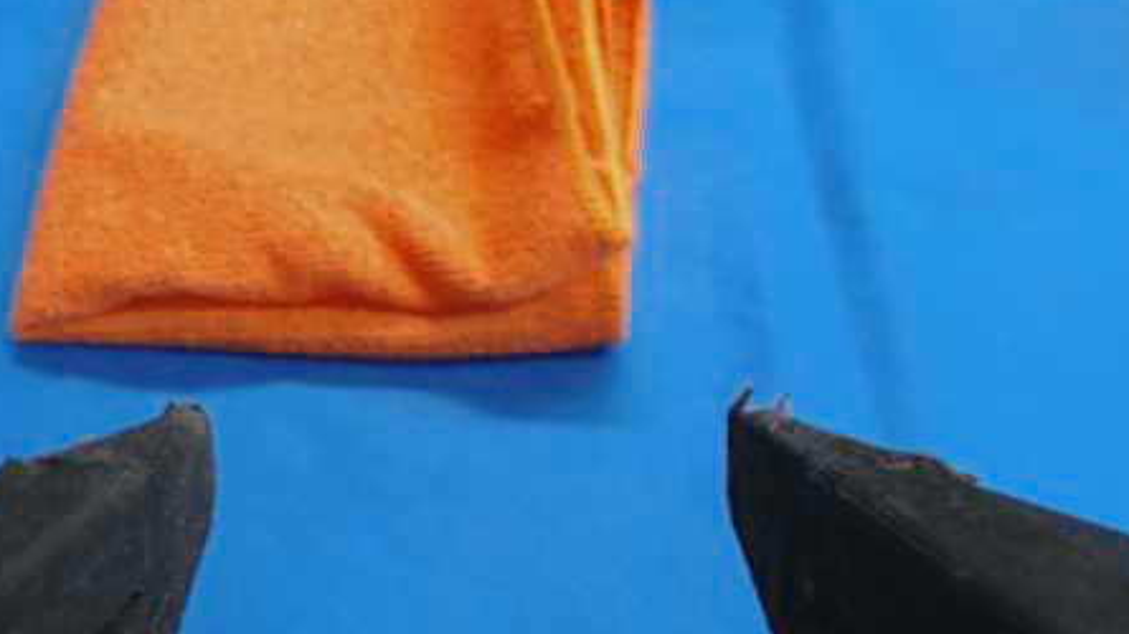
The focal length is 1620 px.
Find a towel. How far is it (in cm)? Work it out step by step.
Pixel: (353, 138)
Edges: (66, 97), (639, 124)
Apparent span = √((639 − 66)² + (124 − 97)²) = 574 px
Real span ≈ 14.8 cm
Depth = focal length × real span / apparent span = 1620 × 14.8 / 574 = 41.8 cm
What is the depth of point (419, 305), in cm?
37.4
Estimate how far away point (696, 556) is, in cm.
34.7
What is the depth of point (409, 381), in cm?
37.8
